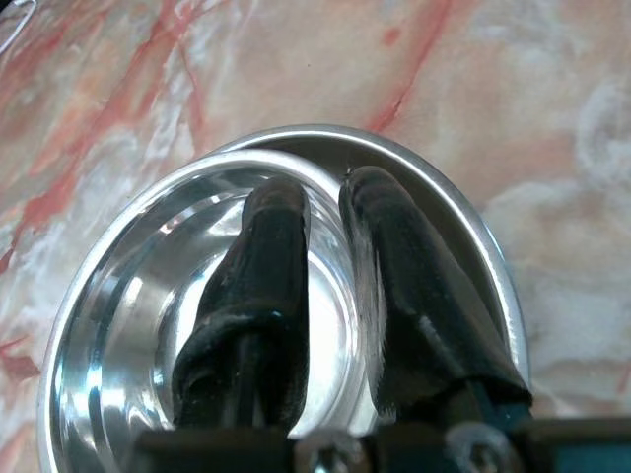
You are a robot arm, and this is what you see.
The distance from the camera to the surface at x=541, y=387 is 11.8 centimetres.
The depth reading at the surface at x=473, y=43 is 18.0 centimetres.
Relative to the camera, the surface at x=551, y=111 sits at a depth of 15.1 centimetres.
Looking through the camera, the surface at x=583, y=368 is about 11.5 centimetres away.
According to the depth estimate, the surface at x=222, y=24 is 28.9 centimetres from the camera.
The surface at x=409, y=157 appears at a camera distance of 15.4 centimetres.
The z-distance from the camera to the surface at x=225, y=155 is 15.6 centimetres.
